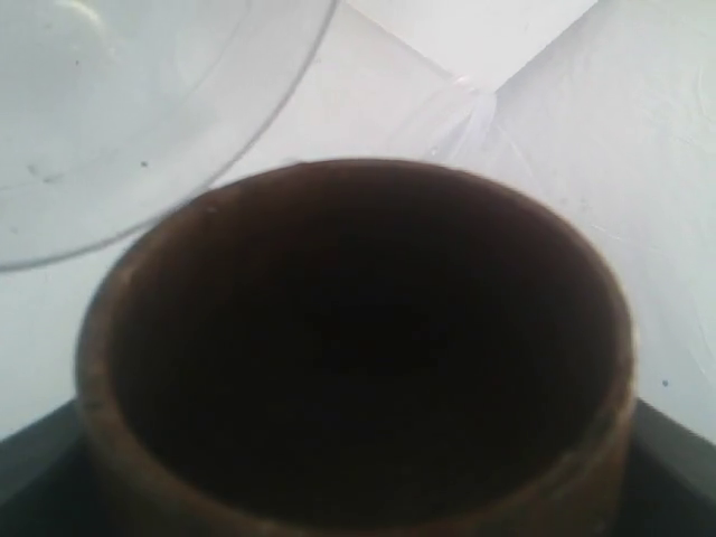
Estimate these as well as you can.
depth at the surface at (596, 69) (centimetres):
93.4
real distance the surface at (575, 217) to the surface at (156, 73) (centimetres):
65.0
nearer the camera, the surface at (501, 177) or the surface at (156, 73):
surface at (156, 73)
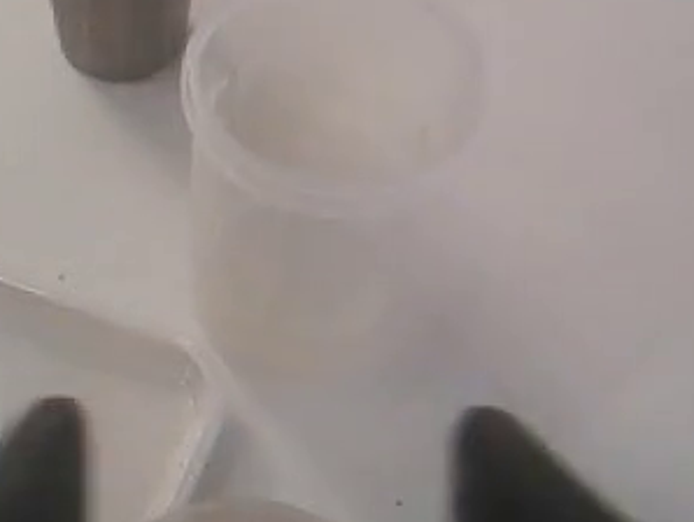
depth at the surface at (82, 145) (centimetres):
50.1
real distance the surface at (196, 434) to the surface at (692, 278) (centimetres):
22.5
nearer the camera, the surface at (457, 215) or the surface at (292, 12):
surface at (292, 12)
